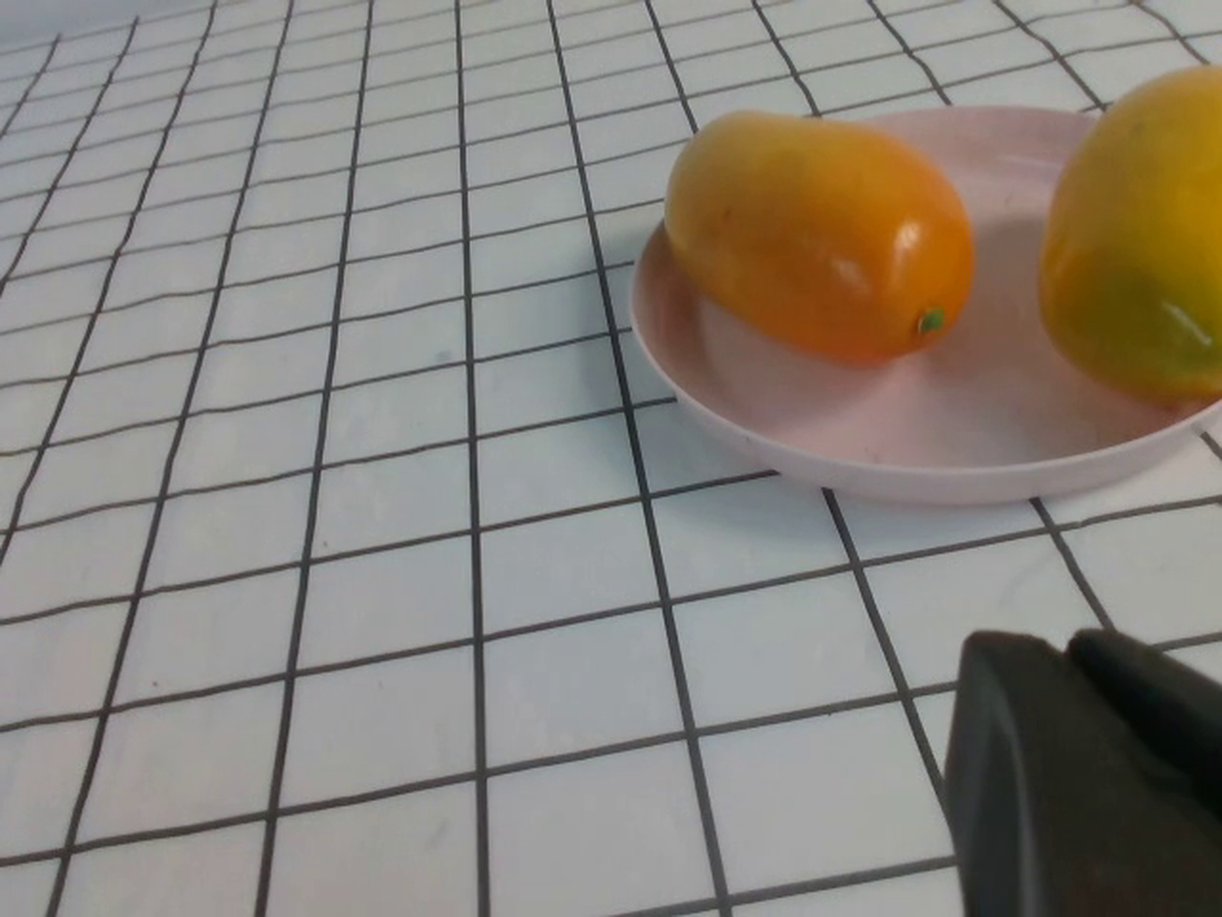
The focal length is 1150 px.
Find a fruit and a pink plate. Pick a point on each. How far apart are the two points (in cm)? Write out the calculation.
Fruit: pixel (821, 230), depth ≈ 29.6 cm
Pink plate: pixel (982, 419), depth ≈ 30.6 cm
Gap in the image plane ≈ 6.5 cm
Depth gap = 30.6 − 29.6 = 1.0 cm
Total distance = √(gap in the image plane² + depth gap²) = √(6.5² + 1.0²) = 6.6 cm
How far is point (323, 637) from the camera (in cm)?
29.3
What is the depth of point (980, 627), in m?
0.260
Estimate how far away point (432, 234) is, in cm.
43.4
